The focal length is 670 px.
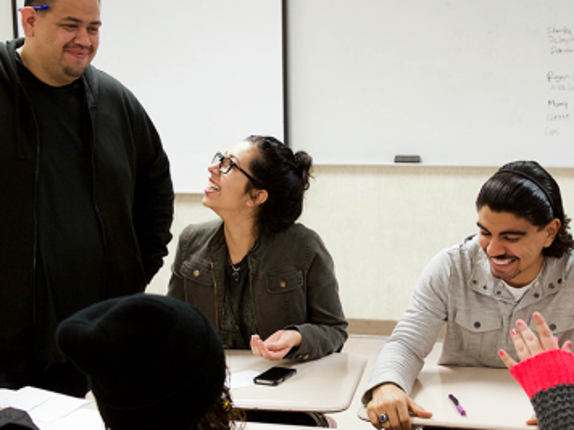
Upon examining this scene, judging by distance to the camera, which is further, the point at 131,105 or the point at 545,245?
the point at 131,105

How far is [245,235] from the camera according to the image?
2279 mm

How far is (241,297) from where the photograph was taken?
2.23 metres

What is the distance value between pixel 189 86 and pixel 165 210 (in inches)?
75.0

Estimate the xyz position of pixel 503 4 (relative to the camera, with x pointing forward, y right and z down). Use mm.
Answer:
(3731, 1200, -1168)

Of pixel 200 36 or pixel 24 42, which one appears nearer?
pixel 24 42

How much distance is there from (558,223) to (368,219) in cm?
225

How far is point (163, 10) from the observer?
13.5 ft

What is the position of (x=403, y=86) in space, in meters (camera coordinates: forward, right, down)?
(3.91, 0.68, -0.75)

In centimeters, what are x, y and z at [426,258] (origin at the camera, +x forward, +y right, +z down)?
(407, 84, 26)

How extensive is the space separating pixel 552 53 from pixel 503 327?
2.31 metres

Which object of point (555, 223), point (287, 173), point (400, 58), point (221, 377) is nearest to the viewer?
point (221, 377)

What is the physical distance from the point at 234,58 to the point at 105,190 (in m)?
2.11

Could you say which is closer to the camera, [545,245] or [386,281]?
[545,245]

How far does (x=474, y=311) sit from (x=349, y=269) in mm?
2224

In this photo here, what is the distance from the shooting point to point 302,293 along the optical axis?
2.19 meters

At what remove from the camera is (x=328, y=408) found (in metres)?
1.72

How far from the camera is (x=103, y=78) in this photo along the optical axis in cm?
224

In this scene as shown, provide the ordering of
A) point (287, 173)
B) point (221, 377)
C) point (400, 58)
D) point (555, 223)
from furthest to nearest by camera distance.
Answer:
point (400, 58), point (287, 173), point (555, 223), point (221, 377)

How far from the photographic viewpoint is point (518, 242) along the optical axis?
6.04 feet

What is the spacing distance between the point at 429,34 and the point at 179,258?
2.24 meters

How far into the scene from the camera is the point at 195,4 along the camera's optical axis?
406 cm

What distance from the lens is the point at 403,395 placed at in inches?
66.6
